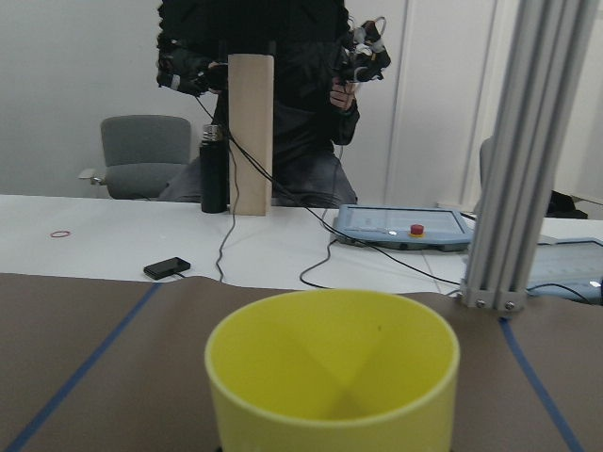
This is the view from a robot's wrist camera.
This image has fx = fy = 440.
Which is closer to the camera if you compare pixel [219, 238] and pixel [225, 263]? Pixel [225, 263], by the look of it.
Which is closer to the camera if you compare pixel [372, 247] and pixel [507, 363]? Pixel [507, 363], I think.
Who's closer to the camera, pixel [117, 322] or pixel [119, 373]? It looks like pixel [119, 373] is nearer.
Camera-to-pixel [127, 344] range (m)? About 0.416 meters from the camera.
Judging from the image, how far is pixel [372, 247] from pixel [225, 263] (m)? Best guess: 0.295 meters.
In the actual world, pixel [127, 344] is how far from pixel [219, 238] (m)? They're about 0.458 meters apart.
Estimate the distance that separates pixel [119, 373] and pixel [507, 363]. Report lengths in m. approx 0.345 meters
